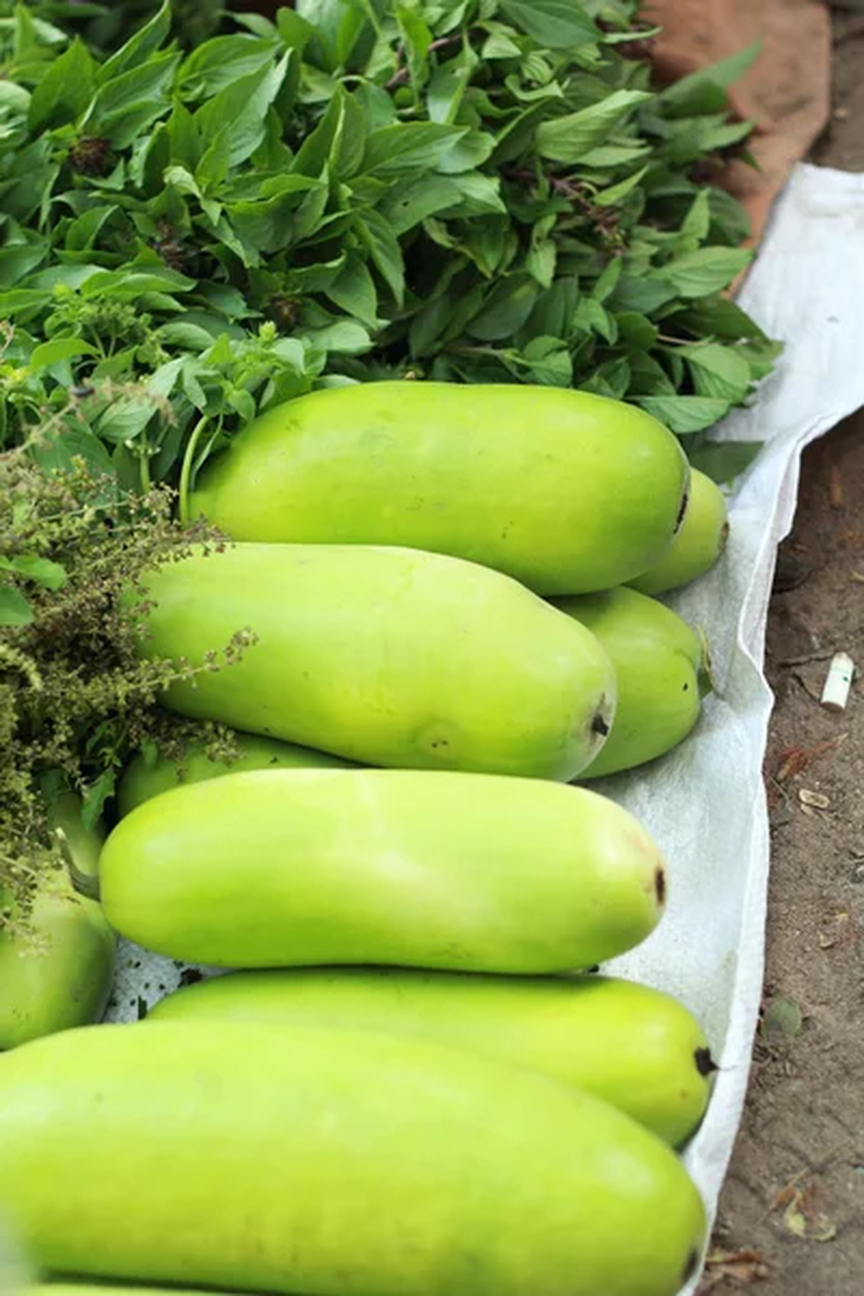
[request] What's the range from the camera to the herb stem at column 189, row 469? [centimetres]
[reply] Somewhere near 97.5 cm.
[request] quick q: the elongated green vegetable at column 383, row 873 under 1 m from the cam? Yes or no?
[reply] yes
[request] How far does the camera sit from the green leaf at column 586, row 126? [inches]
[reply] Looks like 46.1 in.
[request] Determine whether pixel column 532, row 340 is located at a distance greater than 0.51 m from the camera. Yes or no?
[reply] yes
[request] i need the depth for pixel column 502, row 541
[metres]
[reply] Depth: 0.955 m.
